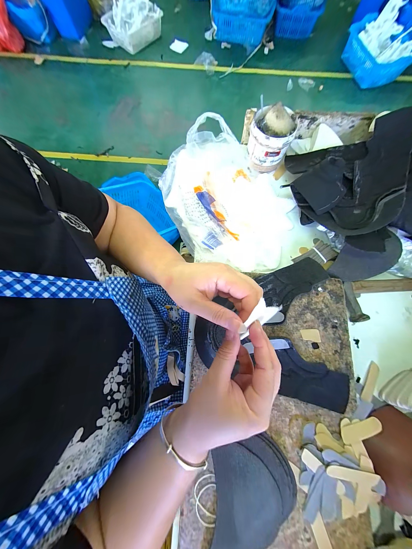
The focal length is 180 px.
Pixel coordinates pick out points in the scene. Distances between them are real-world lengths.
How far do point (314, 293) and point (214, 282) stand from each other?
273mm

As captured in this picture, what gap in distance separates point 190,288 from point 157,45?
281.1cm

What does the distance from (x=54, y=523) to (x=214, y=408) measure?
13.9cm

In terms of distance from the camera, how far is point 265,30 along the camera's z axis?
1.718 metres

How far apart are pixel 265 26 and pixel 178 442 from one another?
9.921ft

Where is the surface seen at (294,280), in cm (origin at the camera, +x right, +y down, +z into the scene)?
(17.6, 1.2, 35.0)

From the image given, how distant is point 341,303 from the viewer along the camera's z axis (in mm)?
354

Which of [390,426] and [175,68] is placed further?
[175,68]

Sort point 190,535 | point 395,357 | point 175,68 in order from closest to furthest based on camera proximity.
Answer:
1. point 190,535
2. point 395,357
3. point 175,68

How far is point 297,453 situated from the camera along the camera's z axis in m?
0.293

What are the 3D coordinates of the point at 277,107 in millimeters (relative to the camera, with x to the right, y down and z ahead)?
(147, -342, 362)

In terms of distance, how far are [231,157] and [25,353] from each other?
0.519 meters

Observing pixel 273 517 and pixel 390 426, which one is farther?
pixel 390 426

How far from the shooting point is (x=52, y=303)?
6.03 inches

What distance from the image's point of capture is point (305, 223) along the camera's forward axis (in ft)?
1.382

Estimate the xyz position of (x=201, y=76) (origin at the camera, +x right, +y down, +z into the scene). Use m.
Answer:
(-0.047, -1.961, 1.751)

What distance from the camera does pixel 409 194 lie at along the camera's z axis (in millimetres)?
339

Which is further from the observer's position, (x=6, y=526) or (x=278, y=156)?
(x=278, y=156)

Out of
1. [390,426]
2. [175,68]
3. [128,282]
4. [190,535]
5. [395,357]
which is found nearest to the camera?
[128,282]

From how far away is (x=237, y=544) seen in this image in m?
0.258

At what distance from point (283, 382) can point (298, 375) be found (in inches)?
1.21

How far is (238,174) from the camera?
0.444 meters

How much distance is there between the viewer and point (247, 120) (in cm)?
42.0
